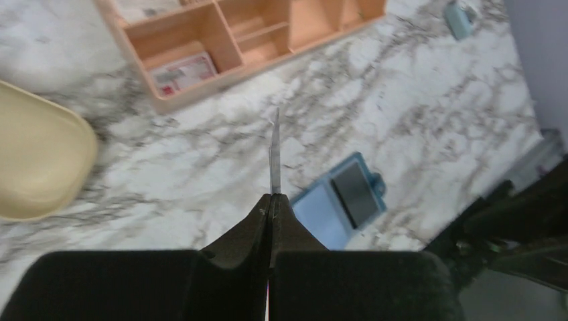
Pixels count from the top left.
the spot at (455, 244) distance from lens: 0.519 meters
the spot at (337, 117) depth from viewpoint: 0.414 meters
camera range to the spot at (68, 57): 0.283 meters
farther from camera (the spot at (158, 29) vs the spot at (297, 135)): the spot at (297, 135)
measured distance the spot at (223, 39) to the spot at (297, 135): 0.156 meters
sensor-to-spot at (223, 39) distance: 0.277 meters
measured depth of the spot at (341, 41): 0.418 meters
